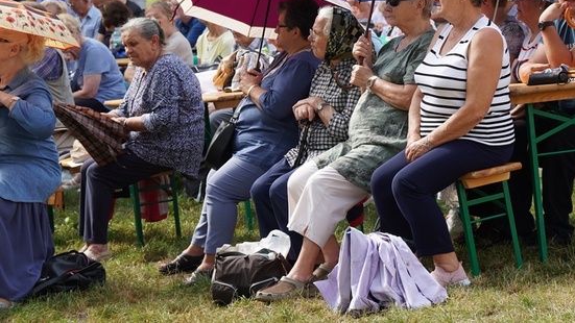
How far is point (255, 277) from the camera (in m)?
8.683
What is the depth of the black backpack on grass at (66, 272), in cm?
925.8
